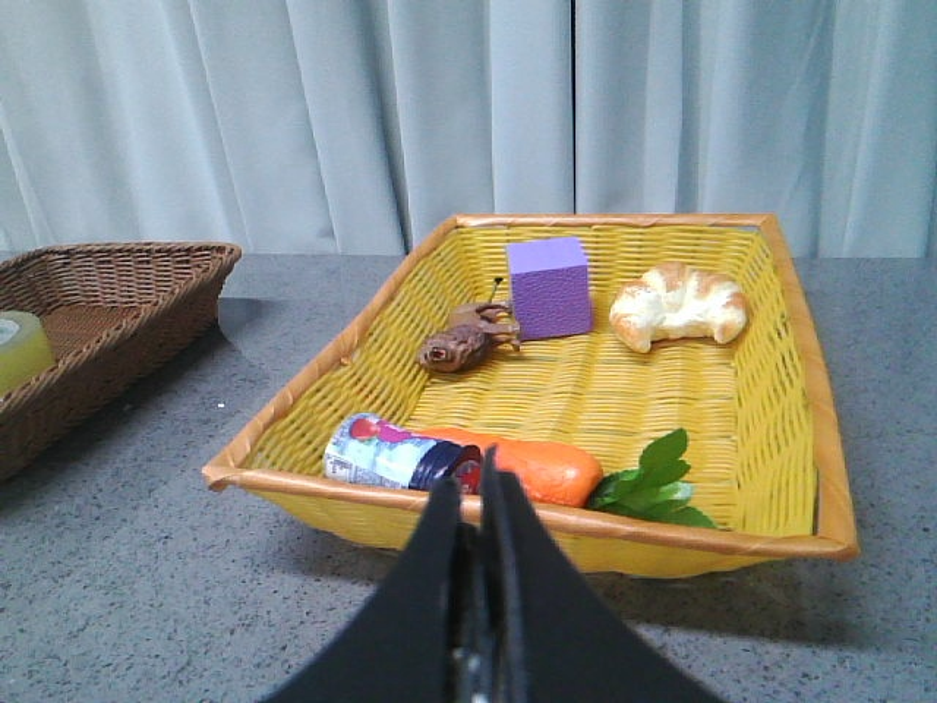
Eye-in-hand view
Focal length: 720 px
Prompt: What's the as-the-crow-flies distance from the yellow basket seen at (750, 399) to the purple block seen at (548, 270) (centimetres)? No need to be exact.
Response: About 17 centimetres

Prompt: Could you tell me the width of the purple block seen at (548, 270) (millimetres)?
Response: About 58 millimetres

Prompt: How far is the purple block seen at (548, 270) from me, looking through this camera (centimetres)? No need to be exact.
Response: About 54 centimetres

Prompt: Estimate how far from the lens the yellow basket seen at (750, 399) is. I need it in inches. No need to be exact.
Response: About 18 inches

